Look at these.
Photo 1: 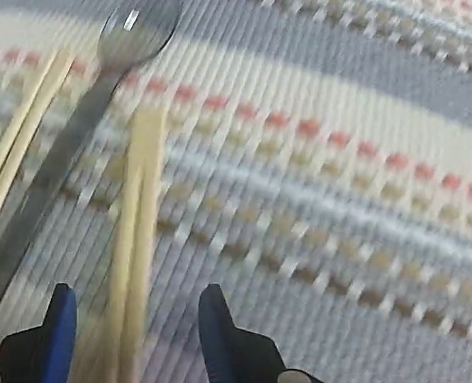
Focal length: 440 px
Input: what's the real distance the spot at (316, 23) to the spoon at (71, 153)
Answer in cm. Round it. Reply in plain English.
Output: That's roughly 13 centimetres.
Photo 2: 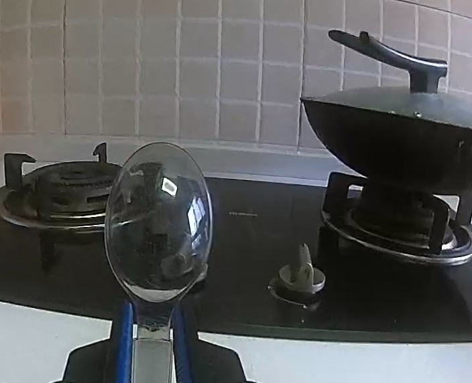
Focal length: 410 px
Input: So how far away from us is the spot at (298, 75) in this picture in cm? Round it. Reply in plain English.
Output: Depth: 73 centimetres.
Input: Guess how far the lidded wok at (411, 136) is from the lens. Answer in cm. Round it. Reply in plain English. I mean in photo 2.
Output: Estimated at 37 centimetres.
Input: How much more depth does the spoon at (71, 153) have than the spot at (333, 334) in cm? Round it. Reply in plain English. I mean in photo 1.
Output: My estimate is 2 centimetres.
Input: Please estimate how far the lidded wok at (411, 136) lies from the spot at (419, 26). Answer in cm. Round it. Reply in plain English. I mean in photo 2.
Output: roughly 46 centimetres
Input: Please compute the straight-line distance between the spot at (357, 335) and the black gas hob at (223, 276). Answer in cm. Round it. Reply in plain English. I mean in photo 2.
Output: About 13 centimetres apart.
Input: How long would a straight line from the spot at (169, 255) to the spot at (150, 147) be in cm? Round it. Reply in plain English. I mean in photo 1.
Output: About 4 centimetres, straight-line.
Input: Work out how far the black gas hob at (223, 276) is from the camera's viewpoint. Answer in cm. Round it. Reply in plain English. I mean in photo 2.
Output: The camera is 36 centimetres from the black gas hob at (223, 276).
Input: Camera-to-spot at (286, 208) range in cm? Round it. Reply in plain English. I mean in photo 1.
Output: I'd say 16 centimetres.
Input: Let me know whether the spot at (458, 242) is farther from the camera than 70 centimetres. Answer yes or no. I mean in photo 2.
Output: No
